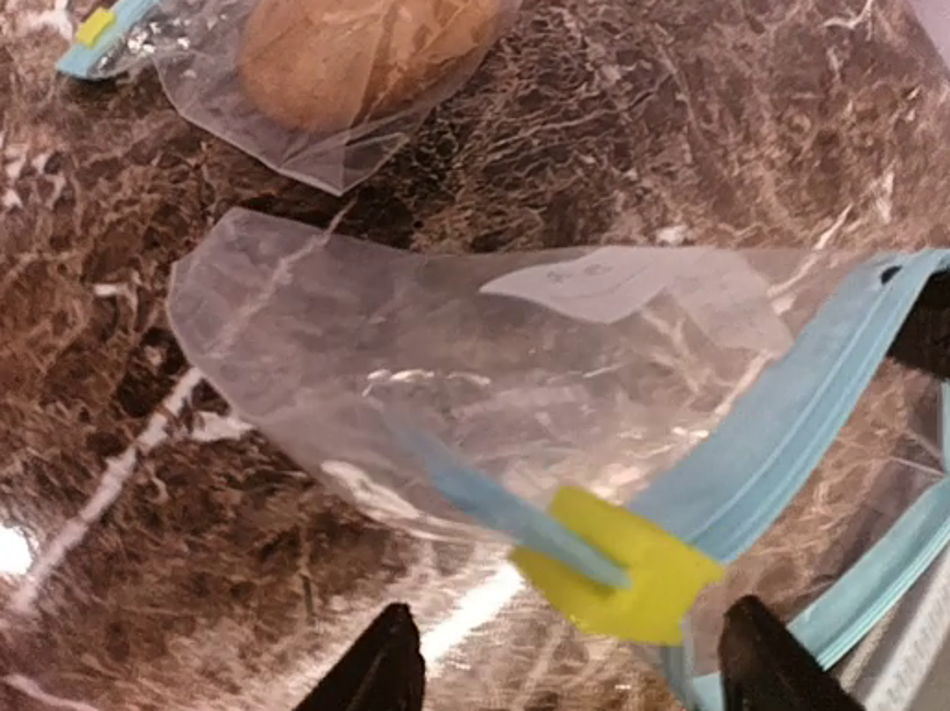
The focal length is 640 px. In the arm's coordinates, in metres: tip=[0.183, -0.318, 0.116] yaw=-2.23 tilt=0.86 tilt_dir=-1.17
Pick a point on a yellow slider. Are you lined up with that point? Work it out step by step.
Yellow slider: pixel (668, 569)
Spot straight below the gripper: (403, 560)
Offset right in the image ≈ -0.003 m
Offset up in the image ≈ 0.014 m
Image right, in the arm's axes = (cos(yaw), sin(yaw)) = (cos(-2.23), sin(-2.23)) = (-0.612, -0.790)
Image up, in the arm's axes = (-sin(yaw), cos(yaw)) = (0.790, -0.612)
Move = offset right * image right + offset up * image up = -0.003 * (-0.612, -0.790) + 0.014 * (0.790, -0.612) = (0.013, -0.006) m
Target = tip + move = (0.183, -0.318) + (0.013, -0.006) = (0.196, -0.324) m
Distance to move = sqrt(0.013^2 + (-0.006)^2) = 0.014 m
Lined up (within 0.02 m)? 0.014 < 0.02, so yes
